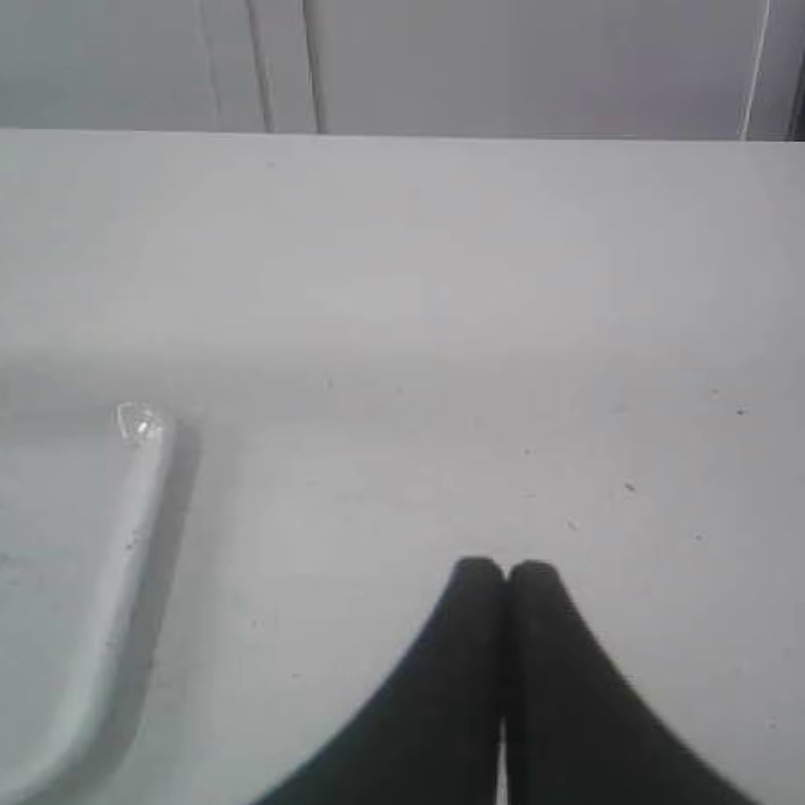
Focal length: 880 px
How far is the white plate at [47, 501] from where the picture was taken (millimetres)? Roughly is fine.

about 361 mm

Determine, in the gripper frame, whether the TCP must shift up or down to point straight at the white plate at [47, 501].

down

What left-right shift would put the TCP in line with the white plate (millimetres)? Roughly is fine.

left 182 mm

